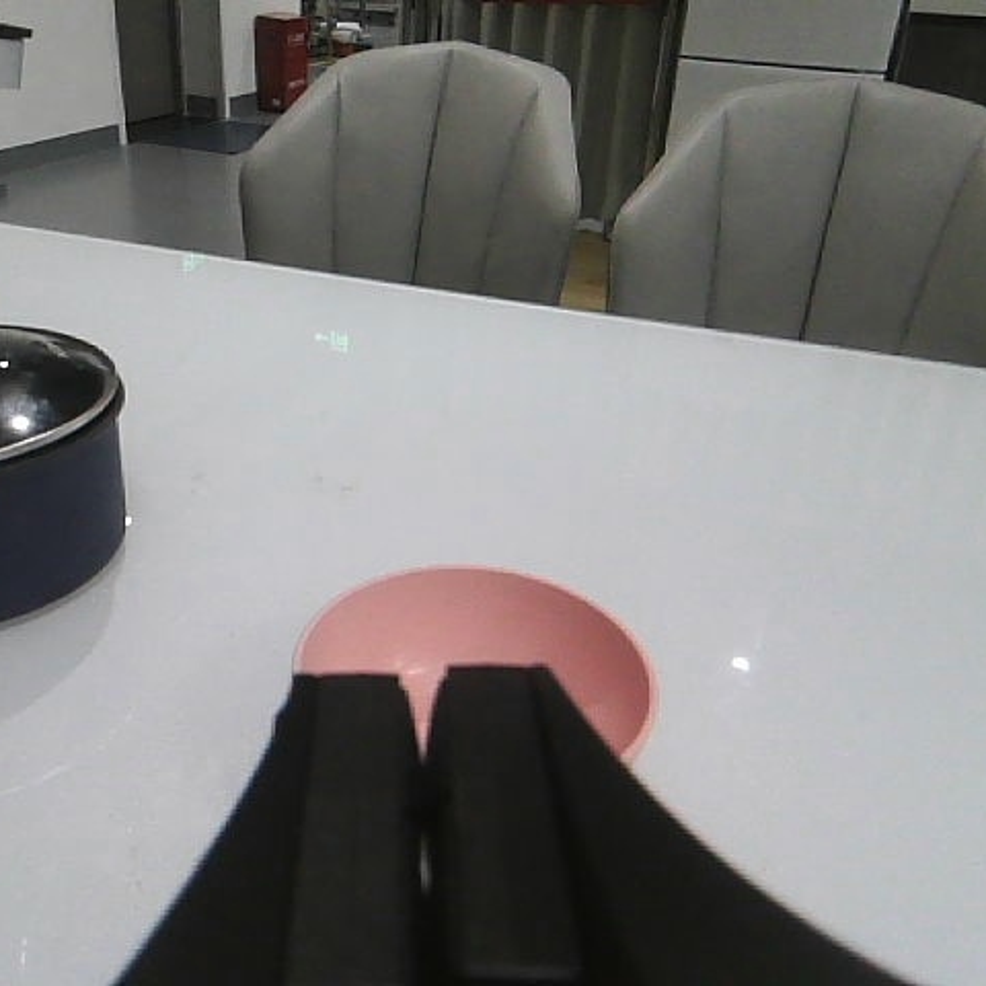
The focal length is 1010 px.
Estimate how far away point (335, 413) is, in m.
0.708
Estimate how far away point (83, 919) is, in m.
0.342
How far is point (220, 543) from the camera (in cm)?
55.3
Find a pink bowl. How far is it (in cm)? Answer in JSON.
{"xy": [411, 625], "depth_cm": 43.0}
